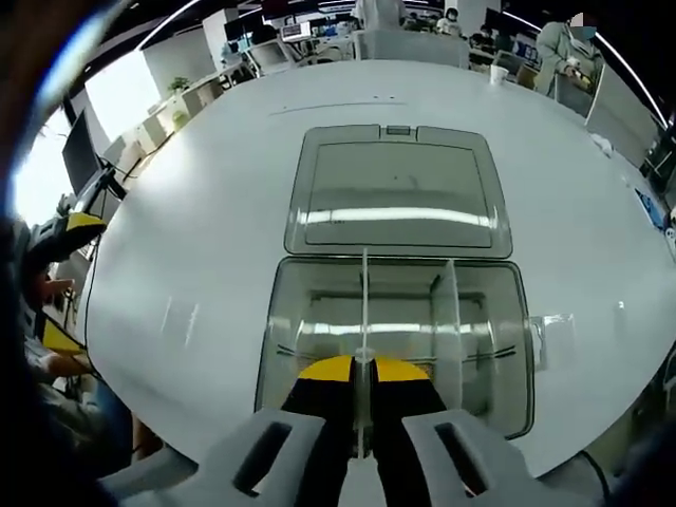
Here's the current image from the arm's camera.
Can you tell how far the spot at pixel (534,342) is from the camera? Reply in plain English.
The range from the camera to the spot at pixel (534,342) is 13.3 centimeters.

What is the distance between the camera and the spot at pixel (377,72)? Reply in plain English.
The scene depth at the spot at pixel (377,72) is 53.6 centimeters.

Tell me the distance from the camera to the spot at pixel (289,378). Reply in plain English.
The distance from the camera to the spot at pixel (289,378) is 13.9 centimeters.

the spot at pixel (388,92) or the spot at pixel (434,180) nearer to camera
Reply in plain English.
Of the spot at pixel (388,92) and the spot at pixel (434,180), the camera is closer to the spot at pixel (434,180).

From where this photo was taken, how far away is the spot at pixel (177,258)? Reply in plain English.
In camera coordinates, the spot at pixel (177,258) has a depth of 21.3 centimeters.

